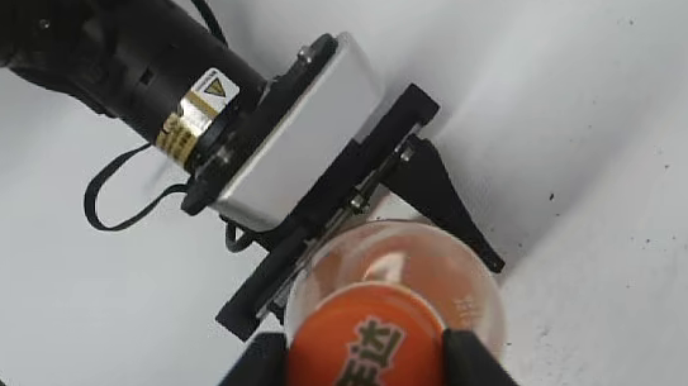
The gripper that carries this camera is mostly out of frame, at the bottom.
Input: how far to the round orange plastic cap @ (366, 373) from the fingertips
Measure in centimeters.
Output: 1.8 cm
